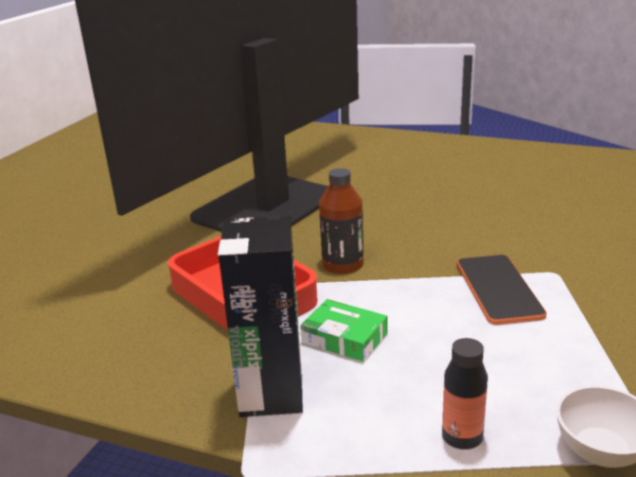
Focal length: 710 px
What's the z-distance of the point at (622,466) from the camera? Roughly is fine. The scene depth at the point at (622,466) is 64 centimetres.
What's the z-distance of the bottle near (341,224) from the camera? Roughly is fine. The scene depth at the bottle near (341,224) is 97 centimetres.
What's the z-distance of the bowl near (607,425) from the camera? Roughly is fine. The scene depth at the bowl near (607,425) is 71 centimetres.
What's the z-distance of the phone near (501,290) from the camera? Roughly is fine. The scene depth at the phone near (501,290) is 93 centimetres.
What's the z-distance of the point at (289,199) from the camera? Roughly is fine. The scene depth at the point at (289,199) is 121 centimetres.
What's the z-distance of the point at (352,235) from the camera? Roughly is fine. The scene depth at the point at (352,235) is 98 centimetres.
